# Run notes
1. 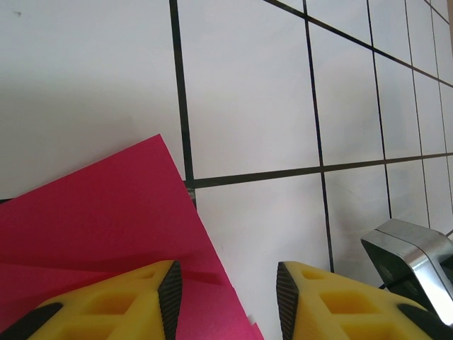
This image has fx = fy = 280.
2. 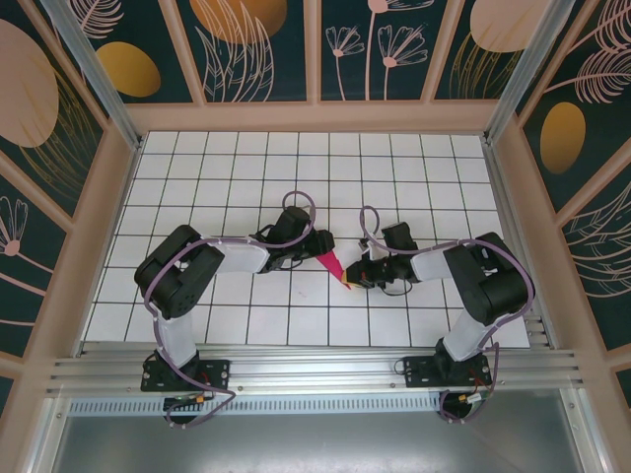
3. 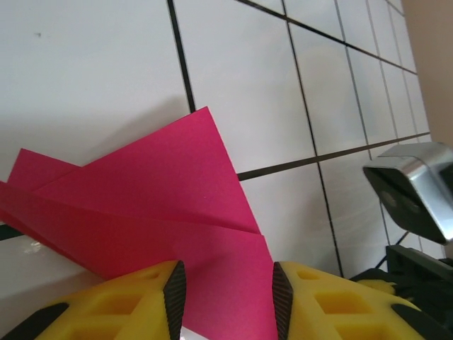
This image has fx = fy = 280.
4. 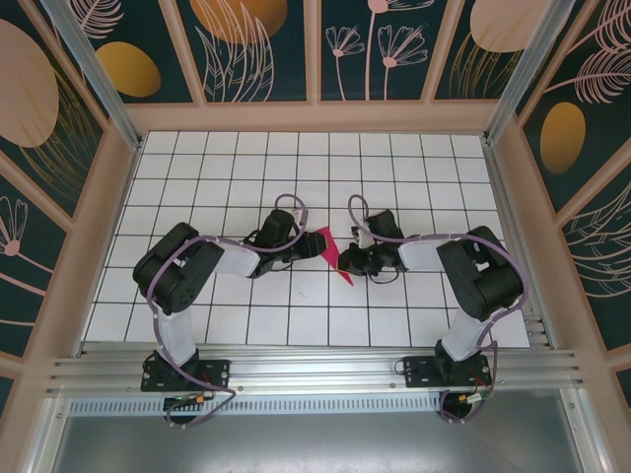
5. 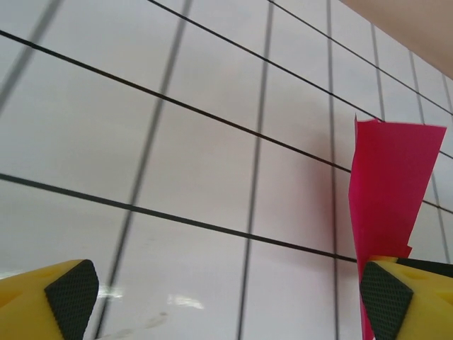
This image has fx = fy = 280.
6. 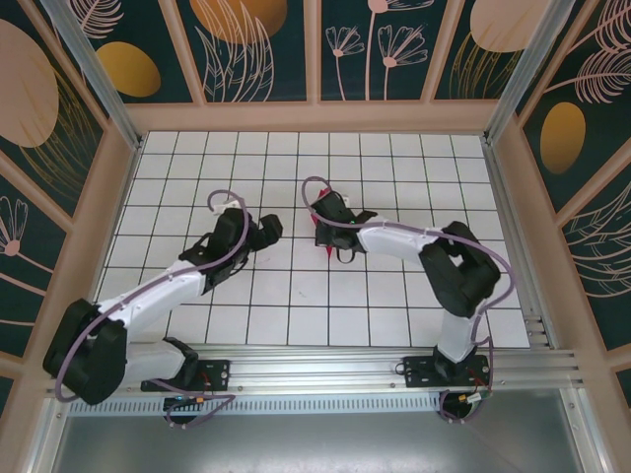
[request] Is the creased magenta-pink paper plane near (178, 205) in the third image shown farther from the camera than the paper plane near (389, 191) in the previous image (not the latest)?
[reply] no
